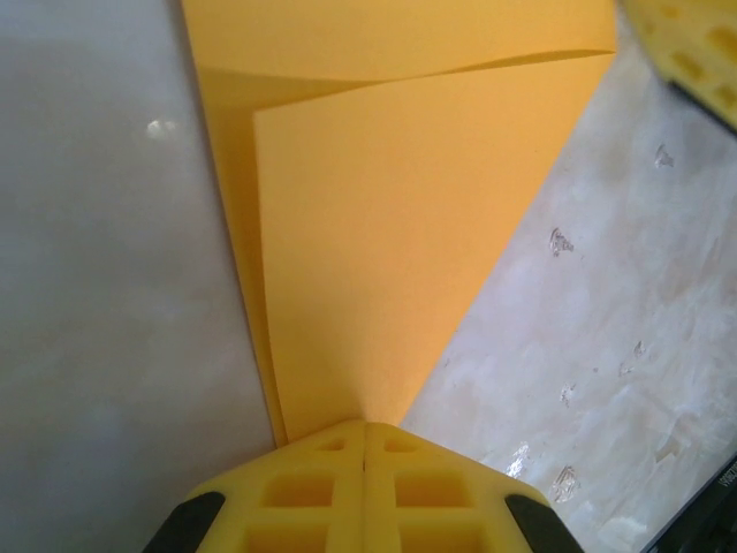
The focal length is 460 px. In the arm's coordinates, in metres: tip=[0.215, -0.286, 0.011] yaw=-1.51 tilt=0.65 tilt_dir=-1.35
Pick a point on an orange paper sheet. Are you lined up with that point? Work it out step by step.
Orange paper sheet: at (389, 133)
Going straight down, the gripper lands at: (360, 441)
Error right in the picture: about 0.005 m
Error up in the picture: about 0.062 m
Picture right, in the arm's axes = (cos(yaw), sin(yaw)) = (cos(-1.51), sin(-1.51)) = (0.061, -0.998)
Picture up, in the arm's axes = (-sin(yaw), cos(yaw)) = (0.998, 0.061)
Move = error right * picture right + error up * picture up = 0.005 * (0.061, -0.998) + 0.062 * (0.998, 0.061) = (0.062, -0.001) m
New position = tip + move = (0.215, -0.286) + (0.062, -0.001) = (0.277, -0.287) m
Distance to move = sqrt(0.062^2 + (-0.001)^2) = 0.062 m
Lined up (within 0.02 m)? 0.062 >= 0.02, so no
